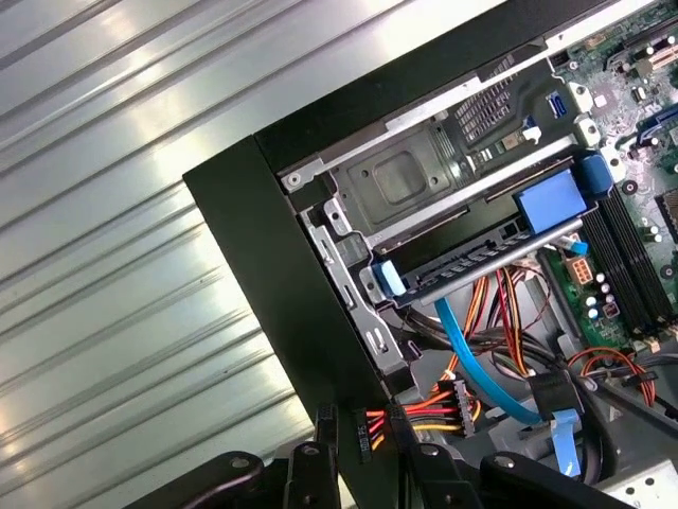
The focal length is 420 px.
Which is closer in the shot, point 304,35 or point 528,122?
point 528,122

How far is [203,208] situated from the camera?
17.9cm

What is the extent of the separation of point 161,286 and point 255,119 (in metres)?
0.163

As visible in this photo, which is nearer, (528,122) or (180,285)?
(528,122)

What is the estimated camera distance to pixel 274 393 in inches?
14.23

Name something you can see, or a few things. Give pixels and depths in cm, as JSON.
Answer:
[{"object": "disk", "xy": [478, 266], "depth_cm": 20.5}, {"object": "power plug", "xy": [369, 433], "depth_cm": 17.4}]

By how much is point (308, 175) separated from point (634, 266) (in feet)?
0.941

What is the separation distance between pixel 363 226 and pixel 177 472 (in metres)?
0.270

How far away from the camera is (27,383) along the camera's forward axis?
36.5 cm

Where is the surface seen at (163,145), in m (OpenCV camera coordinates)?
(-0.148, -0.096, 0.351)

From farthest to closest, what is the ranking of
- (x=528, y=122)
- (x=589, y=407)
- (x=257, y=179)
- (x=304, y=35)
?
(x=304, y=35) > (x=589, y=407) > (x=528, y=122) > (x=257, y=179)

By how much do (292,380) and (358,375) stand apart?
1.14 inches

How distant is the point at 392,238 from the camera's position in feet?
0.661

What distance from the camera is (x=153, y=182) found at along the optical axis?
0.353m

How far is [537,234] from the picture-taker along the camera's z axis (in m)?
0.204

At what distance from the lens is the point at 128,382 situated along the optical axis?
363 mm

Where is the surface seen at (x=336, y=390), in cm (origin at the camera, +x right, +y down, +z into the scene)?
(-0.1, 5.7, 18.4)

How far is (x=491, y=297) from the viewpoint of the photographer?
32.1 centimetres
